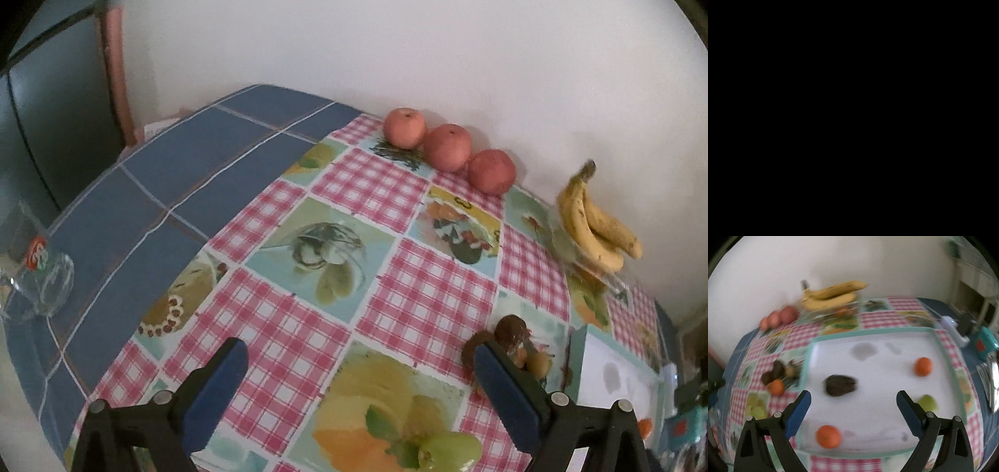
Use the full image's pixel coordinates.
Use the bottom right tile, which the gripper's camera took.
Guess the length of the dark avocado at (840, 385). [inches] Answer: I'd say 2.0 in.
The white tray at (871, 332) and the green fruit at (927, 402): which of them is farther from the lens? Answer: Farther: the white tray
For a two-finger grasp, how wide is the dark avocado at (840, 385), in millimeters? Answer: Looks like 34 mm.
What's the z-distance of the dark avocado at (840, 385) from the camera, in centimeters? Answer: Estimated at 16.9 cm.
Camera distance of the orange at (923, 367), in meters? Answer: Approximately 0.165 m.
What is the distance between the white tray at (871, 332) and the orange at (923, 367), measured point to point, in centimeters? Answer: Approximately 12.6 cm.
